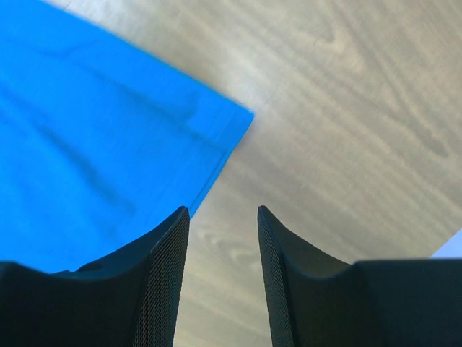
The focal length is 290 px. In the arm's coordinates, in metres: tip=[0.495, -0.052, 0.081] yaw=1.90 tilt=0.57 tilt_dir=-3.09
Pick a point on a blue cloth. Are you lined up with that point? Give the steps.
Blue cloth: at (114, 140)
Going straight down, the gripper lands at: (211, 175)
Offset right in the picture ≈ -0.062 m
Offset up in the picture ≈ 0.029 m
Picture right, in the arm's axes = (cos(yaw), sin(yaw)) = (cos(1.90), sin(1.90)) = (-0.323, 0.946)
Picture up, in the arm's axes = (-sin(yaw), cos(yaw)) = (-0.946, -0.323)
Move = offset right * picture right + offset up * picture up = -0.062 * (-0.323, 0.946) + 0.029 * (-0.946, -0.323) = (-0.007, -0.068) m
New position = tip + move = (0.495, -0.052) + (-0.007, -0.068) = (0.488, -0.120) m
Distance to move = sqrt((-0.007)^2 + (-0.068)^2) = 0.068 m
Lined up (within 0.02 m)? 0.068 >= 0.02, so no
